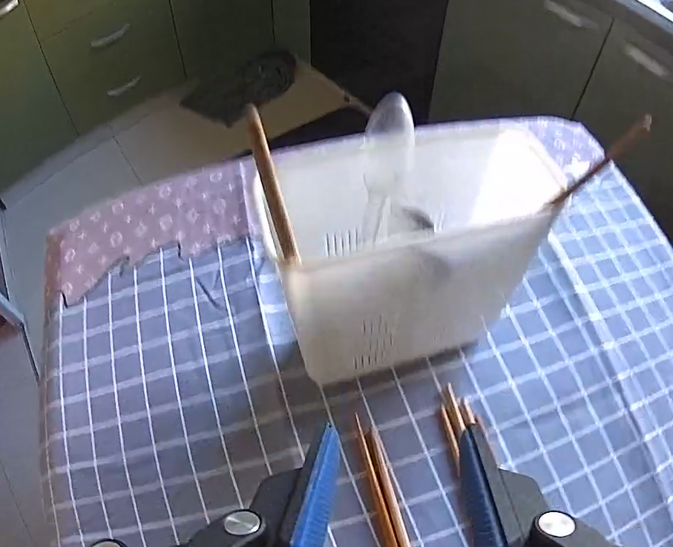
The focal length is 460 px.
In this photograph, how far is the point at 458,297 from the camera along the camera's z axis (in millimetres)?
248

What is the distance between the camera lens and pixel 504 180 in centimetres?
23.8

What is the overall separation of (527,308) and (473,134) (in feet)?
0.575

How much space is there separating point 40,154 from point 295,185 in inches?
67.41

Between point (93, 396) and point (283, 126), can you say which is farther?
point (283, 126)

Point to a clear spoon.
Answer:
(390, 152)

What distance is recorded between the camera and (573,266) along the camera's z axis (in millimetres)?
366

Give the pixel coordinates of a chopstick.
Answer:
(602, 163)

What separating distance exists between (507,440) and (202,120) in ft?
5.410

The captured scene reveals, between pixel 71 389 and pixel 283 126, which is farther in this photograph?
pixel 283 126

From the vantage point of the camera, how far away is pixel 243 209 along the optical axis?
0.411 meters

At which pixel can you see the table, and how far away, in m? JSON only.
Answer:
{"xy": [164, 375], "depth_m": 0.325}

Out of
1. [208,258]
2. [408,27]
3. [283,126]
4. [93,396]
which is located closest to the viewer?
[93,396]

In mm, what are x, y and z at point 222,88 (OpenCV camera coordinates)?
(-473, -752, 1713)

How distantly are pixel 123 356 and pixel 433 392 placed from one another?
9.57 inches

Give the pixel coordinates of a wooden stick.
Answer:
(271, 185)

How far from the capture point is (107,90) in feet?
4.807

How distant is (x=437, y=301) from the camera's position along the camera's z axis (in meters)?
0.244

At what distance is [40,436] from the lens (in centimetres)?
31.0

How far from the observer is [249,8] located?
157.2cm

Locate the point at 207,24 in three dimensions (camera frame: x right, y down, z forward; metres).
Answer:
(-0.516, -0.959, 1.519)

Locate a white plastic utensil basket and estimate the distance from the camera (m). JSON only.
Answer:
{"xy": [409, 278], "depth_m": 0.212}
